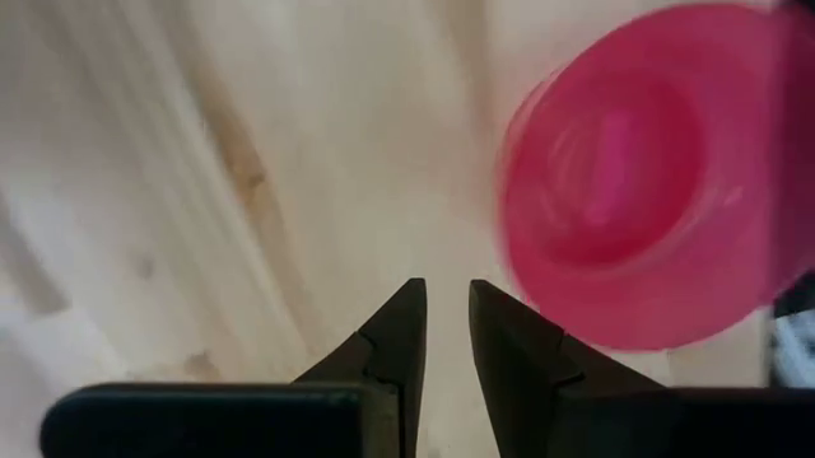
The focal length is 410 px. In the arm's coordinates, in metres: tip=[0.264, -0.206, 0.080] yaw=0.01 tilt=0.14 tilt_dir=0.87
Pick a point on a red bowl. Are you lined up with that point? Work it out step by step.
Red bowl: pixel (650, 178)
Going straight down, the gripper lands at: (419, 235)
Gap right in the image ≈ 0.103 m
Gap up in the image ≈ 0.024 m
Image right, in the arm's axes = (cos(yaw), sin(yaw)) = (cos(0.01), sin(0.01)) = (1.000, 0.010)
Image up, in the arm's axes = (-sin(yaw), cos(yaw)) = (-0.010, 1.000)
Move = gap right * image right + gap up * image up = 0.103 * (1.000, 0.010) + 0.024 * (-0.010, 1.000) = (0.103, 0.025) m
Goal = tip + move = (0.264, -0.206) + (0.103, 0.025) = (0.367, -0.181) m
Distance to move = sqrt(0.103^2 + 0.025^2) = 0.106 m
Lined up (within 0.02 m)? 0.106 >= 0.02, so no
